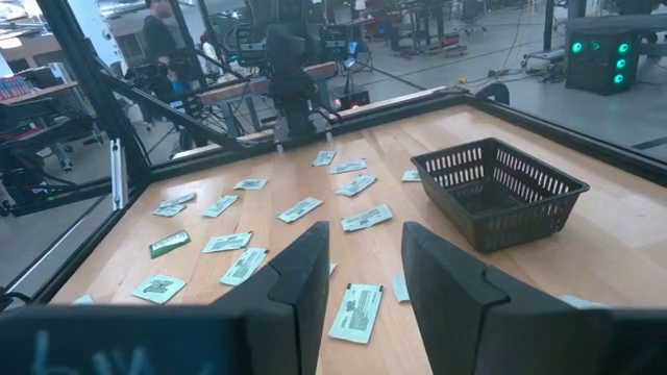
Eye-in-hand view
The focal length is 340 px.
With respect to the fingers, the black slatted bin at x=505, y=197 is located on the right.
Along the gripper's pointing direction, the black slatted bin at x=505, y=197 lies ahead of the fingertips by twenty-seven centimetres.
